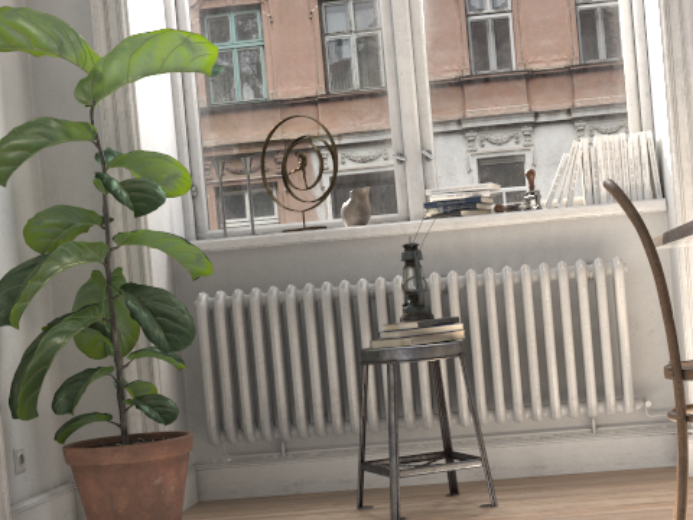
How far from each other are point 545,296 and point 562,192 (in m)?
0.41

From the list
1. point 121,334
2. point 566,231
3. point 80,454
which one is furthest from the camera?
point 566,231

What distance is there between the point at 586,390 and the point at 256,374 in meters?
1.15

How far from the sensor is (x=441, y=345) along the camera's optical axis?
3.93 metres

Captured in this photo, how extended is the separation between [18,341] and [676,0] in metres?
2.42

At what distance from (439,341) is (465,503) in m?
0.53

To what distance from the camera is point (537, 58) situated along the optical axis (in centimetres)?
479

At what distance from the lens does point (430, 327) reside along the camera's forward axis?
4.03 metres

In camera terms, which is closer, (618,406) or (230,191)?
(618,406)

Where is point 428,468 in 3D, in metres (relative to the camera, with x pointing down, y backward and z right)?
(0.64, -3.89, 0.25)

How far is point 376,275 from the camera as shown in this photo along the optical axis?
462cm

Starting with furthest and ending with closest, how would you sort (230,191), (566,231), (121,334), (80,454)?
(230,191)
(566,231)
(121,334)
(80,454)

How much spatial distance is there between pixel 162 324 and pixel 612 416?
165 cm

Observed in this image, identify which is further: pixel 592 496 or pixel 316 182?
pixel 316 182

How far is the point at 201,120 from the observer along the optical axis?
4965 millimetres

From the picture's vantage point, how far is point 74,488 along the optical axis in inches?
175

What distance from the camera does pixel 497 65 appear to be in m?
4.81

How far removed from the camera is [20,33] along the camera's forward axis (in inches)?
158

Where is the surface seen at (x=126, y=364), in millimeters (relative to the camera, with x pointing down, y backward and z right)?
(324, -3985, -675)

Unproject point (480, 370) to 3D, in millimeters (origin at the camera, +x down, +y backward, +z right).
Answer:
(380, -4373, 460)

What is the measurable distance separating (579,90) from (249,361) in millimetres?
1581

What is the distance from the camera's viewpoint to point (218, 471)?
466cm
